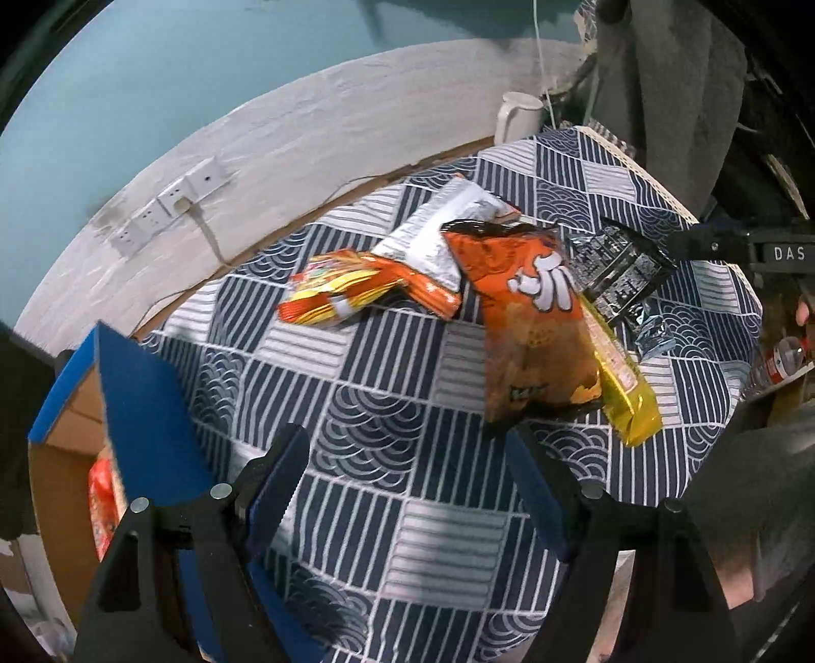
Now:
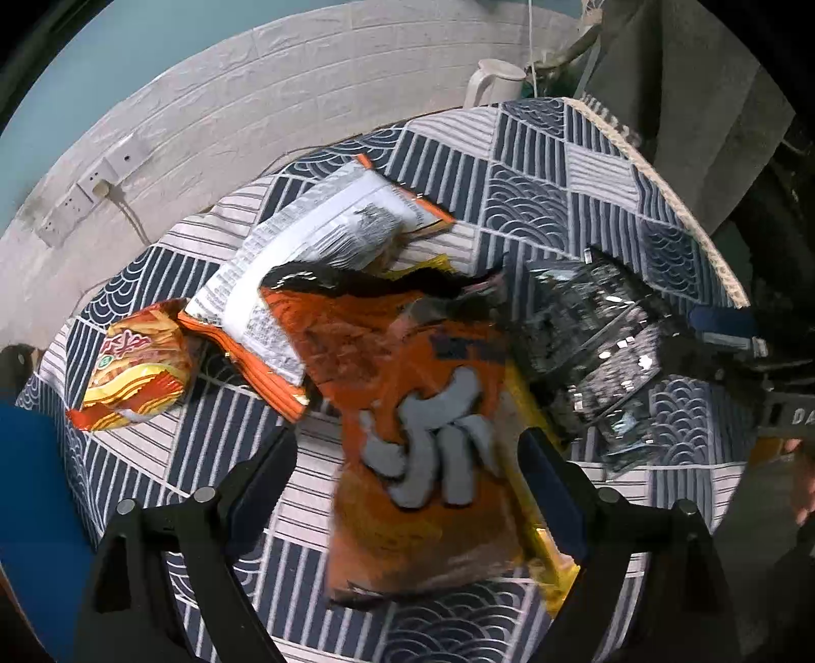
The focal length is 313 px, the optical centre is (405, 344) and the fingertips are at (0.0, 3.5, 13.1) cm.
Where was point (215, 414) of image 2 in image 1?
[383, 325]
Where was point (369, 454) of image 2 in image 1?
[522, 286]
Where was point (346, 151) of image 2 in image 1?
[445, 171]
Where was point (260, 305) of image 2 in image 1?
[437, 242]
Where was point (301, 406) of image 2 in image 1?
[456, 306]
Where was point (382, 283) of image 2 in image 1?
[504, 229]
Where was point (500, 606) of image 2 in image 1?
[593, 447]
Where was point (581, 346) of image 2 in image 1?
[606, 267]
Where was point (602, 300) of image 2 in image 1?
[613, 243]
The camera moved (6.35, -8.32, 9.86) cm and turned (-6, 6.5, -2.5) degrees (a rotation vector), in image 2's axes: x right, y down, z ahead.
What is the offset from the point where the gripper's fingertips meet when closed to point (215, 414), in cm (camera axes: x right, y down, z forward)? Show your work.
In image 1: (383, 325)
Lens distortion: too large to triangulate
Estimated depth ≈ 15.3 cm
Right of the camera ≈ -11.0 cm
Down from the camera ≈ 4.1 cm
From the fingertips = (right, down, depth) − fingertips = (-11.0, 4.1, 15.3) − (0.0, 3.5, 13.1) = (-11.0, 0.6, 2.2) cm
If I closed now, would that point be between the fingertips? no
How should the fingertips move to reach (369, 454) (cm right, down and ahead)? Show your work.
In image 1: (522, 286)
Lens distortion: small
Without the rotation = (522, 286) rotated by (6, -6.5, 2.5) degrees = (488, 258)
Disparity in y = 258 − 454 = -196 px
Pixels from centre = 258 − 344 = -86 px
Depth = (focal length × move down − pixels from centre × move ahead) ÷ disparity = (313 × (-8.32) − (-86) × 9.86) ÷ (-196) = (-2604.16 − (-847.96)) ÷ (-196) = -1756.2 ÷ (-196) = 9.0 cm
Right of the camera ≈ -1.1 cm
Down from the camera ≈ 3.3 cm
From the fingertips = (right, down, depth) − fingertips = (-1.1, 3.3, 9.0) − (0.0, 3.5, 13.1) = (-1.1, -0.2, -4.1) cm
If I closed now, would that point be between the fingertips? maybe
